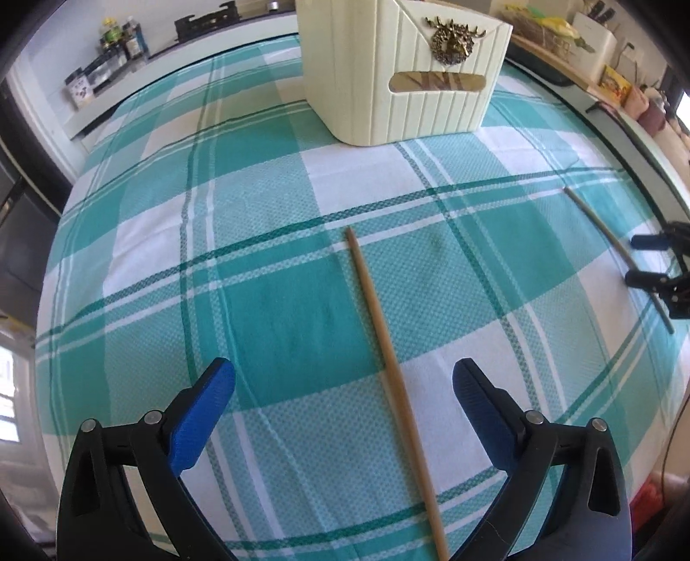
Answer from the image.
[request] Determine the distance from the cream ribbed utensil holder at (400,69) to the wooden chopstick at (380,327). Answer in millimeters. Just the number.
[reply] 168
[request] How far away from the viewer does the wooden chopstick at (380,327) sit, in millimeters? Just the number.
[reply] 135
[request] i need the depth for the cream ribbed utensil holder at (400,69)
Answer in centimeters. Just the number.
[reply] 13
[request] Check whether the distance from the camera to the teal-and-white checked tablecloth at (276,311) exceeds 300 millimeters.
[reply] no
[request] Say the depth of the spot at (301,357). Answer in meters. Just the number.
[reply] 0.13
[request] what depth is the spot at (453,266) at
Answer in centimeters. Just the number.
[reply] 15
